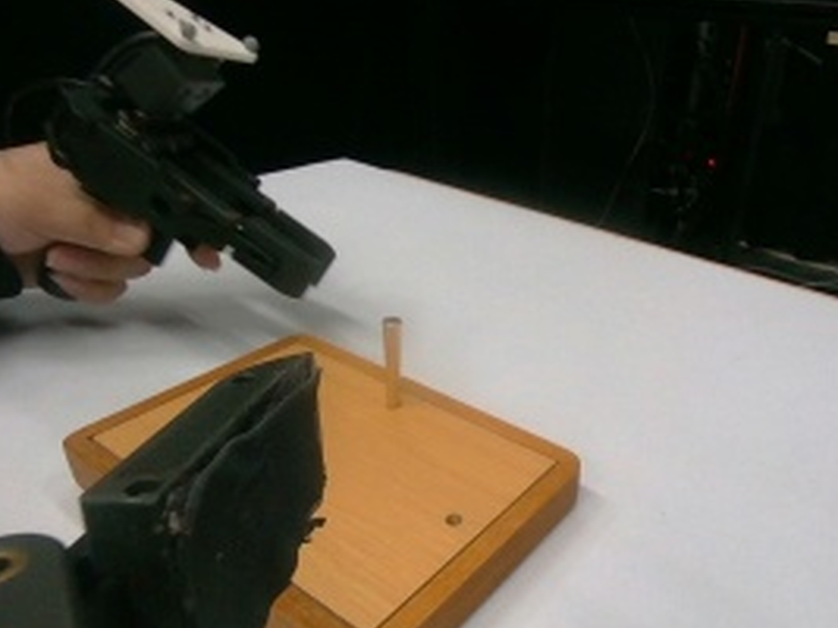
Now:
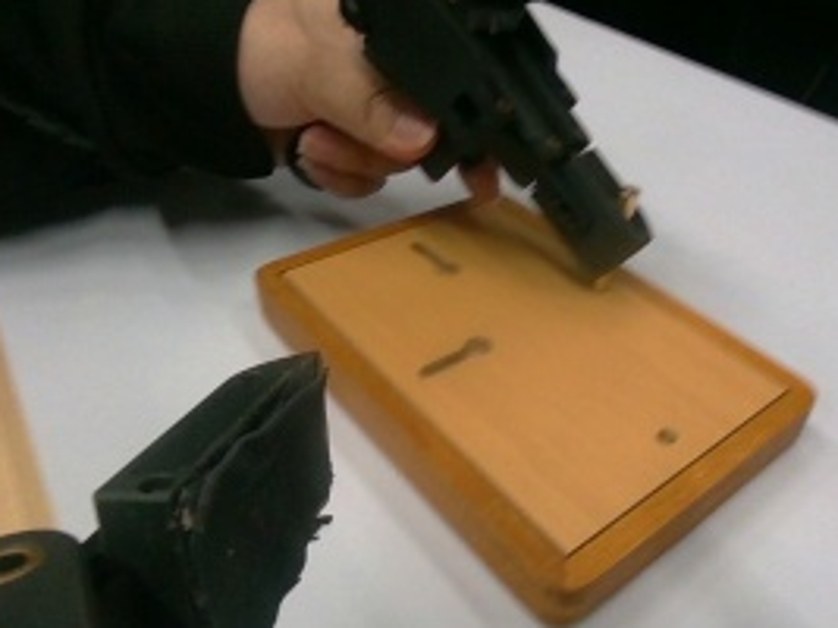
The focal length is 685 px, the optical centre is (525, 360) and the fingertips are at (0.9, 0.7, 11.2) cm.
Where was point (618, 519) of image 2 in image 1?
[413, 596]
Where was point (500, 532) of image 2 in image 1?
out of view
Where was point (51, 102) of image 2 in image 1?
out of view
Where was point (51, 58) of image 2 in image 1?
out of view
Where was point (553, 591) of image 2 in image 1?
out of view
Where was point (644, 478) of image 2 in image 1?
[435, 558]
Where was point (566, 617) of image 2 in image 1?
out of view
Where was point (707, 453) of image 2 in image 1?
[489, 527]
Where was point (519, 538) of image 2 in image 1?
out of view
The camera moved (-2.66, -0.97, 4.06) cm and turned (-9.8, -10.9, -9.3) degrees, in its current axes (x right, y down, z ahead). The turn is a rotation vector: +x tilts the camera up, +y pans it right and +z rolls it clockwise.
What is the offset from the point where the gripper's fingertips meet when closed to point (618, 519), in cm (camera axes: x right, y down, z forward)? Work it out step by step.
In image 1: (413, 596)
Lens distortion: small
Corrected for the turn = (413, 596) rotated by (9.8, 10.9, 9.3) degrees = (521, 459)
Parallax in x = 521 − 618 = -97 px
Pixels from centre = 521 − 525 = -4 px
Depth = (focal length × move right − pixels from centre × move ahead) ÷ parallax = (685 × (-2.66) − (-4) × 4.06) ÷ (-97) = (-1822.1 − (-16.24)) ÷ (-97) = -1805.86 ÷ (-97) = 18.6 cm
Right of the camera = (x − centre x) × depth ÷ focal length = (618 − 525) × 18.6 ÷ 685 = 2.5 cm
Down from the camera = (y − centre y) × depth ÷ focal length = (519 − 360) × 18.6 ÷ 685 = 4.3 cm
From the fingertips = (right, down, depth) − fingertips = (2.5, 4.3, 18.6) − (0.9, 0.7, 11.2) = (1.6, 3.6, 7.4) cm
Between the fingers? no
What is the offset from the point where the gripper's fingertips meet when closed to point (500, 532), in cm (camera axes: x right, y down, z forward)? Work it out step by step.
In image 1: out of view, so can't triangulate
Depth by eye ≈ 17.3 cm
Right of the camera = (x − centre x) × depth ÷ focal length = (500 − 525) × 17.3 ÷ 685 = -0.6 cm
Down from the camera = (y − centre y) × depth ÷ focal length = (532 − 360) × 17.3 ÷ 685 = 4.3 cm
From the fingertips = (right, down, depth) − fingertips = (-0.6, 4.3, 17.3) − (0.9, 0.7, 11.2) = (-1.5, 3.6, 6.1) cm
Between the fingers? no
